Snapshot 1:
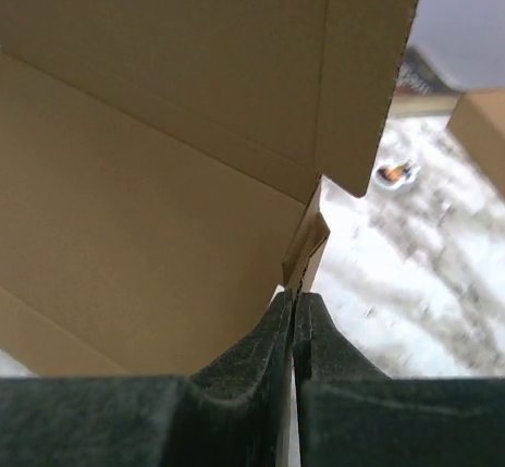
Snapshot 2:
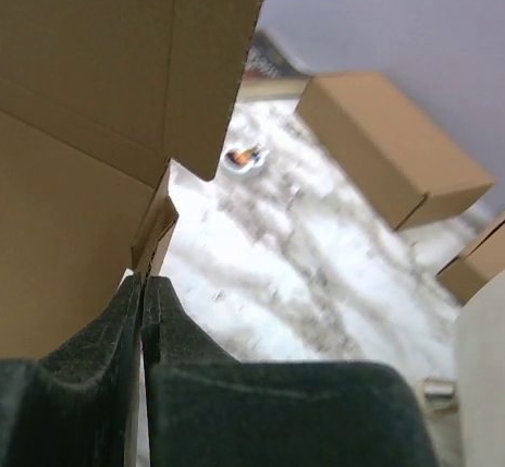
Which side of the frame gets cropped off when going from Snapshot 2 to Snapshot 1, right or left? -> Right
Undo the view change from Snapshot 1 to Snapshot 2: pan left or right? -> Left
